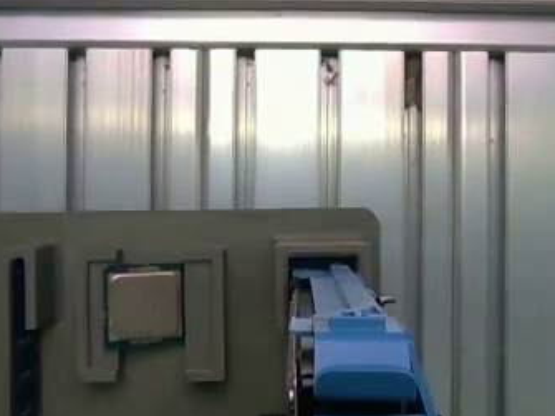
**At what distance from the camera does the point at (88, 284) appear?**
Roughly 0.296 m.

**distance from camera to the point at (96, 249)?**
Roughly 0.298 m.

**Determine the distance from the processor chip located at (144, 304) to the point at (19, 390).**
Roughly 0.063 m.

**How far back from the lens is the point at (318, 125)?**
Roughly 0.313 m.

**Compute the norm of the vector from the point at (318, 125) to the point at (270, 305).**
Roughly 0.088 m.

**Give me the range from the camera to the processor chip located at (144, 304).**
Roughly 0.294 m.

